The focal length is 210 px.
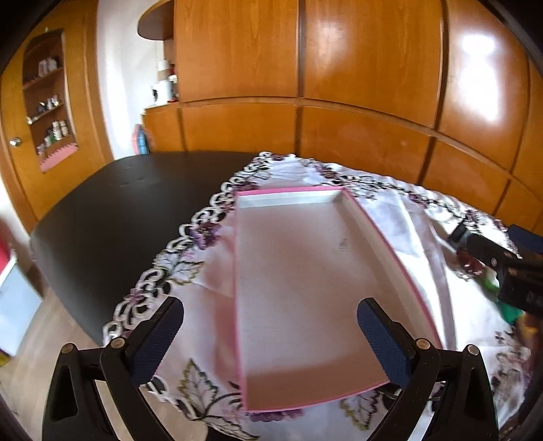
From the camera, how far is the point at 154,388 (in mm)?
138

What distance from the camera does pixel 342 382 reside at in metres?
0.142

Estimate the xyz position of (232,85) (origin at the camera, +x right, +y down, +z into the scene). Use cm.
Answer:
(-10.1, -41.3, 45.6)

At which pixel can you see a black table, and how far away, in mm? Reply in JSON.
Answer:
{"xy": [119, 217], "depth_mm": 339}

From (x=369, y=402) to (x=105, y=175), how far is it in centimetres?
85.0

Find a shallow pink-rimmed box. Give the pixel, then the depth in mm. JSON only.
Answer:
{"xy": [298, 271], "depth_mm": 238}

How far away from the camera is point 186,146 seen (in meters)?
0.620

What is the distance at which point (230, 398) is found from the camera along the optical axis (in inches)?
5.44

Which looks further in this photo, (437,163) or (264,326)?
(437,163)

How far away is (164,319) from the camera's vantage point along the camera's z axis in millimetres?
82

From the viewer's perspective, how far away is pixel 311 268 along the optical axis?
0.241 meters

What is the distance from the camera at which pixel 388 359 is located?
66 millimetres

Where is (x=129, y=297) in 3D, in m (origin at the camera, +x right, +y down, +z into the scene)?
(-0.173, 0.074, 0.208)

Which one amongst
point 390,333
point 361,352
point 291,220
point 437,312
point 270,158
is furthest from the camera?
point 270,158

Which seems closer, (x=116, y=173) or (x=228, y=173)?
(x=228, y=173)

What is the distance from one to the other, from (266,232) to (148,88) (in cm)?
137.3

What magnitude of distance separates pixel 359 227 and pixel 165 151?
27.95 inches

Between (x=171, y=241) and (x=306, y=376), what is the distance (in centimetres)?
25.3

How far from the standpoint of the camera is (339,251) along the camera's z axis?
10.26 inches
